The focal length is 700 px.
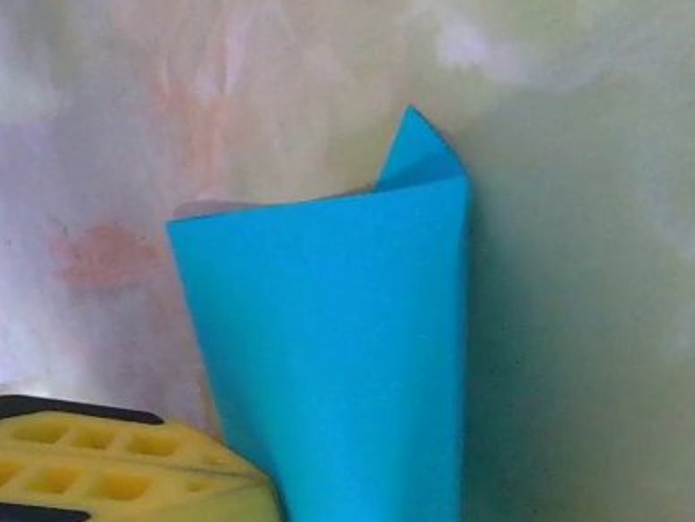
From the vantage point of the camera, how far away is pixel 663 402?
7.0cm

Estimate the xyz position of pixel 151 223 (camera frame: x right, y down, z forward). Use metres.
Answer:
(-0.043, -0.008, 0.156)

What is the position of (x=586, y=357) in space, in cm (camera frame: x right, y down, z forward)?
(2.7, 1.1, 7.6)

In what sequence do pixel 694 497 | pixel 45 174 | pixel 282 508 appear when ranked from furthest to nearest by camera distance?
pixel 45 174, pixel 282 508, pixel 694 497

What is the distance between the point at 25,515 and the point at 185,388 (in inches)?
2.12

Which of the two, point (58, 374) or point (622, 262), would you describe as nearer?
point (622, 262)

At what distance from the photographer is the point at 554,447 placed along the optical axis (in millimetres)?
82

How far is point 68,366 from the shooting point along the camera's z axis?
0.24 meters

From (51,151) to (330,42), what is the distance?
0.12m

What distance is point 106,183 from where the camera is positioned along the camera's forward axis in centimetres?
17.0

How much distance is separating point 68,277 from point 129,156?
0.231 ft

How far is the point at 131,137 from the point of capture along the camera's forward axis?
15.3 centimetres

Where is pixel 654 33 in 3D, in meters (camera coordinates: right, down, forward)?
(0.028, -0.020, 0.063)

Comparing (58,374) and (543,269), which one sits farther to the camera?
(58,374)

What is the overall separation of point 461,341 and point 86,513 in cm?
7.4

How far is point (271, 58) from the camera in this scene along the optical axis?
109 mm

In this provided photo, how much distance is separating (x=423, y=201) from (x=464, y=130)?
1.0 centimetres

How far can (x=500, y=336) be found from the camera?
0.09m

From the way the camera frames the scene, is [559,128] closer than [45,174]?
Yes

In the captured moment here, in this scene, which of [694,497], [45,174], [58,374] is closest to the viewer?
[694,497]

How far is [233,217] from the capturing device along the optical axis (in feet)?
0.41

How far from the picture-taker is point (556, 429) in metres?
0.08
